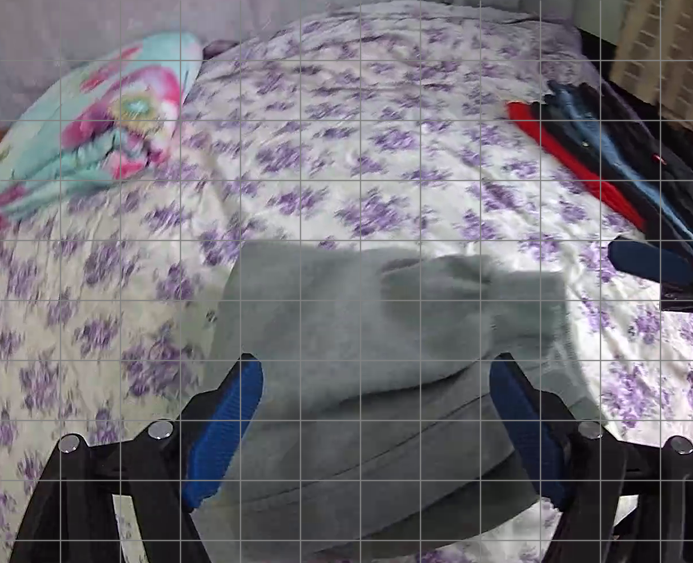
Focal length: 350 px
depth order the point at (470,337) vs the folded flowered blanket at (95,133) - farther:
the folded flowered blanket at (95,133)
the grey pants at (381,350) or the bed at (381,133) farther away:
the bed
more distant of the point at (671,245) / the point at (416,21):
the point at (416,21)
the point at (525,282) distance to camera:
189 mm
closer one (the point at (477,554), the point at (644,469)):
the point at (644,469)
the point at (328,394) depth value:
169 mm
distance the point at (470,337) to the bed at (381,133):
406 mm
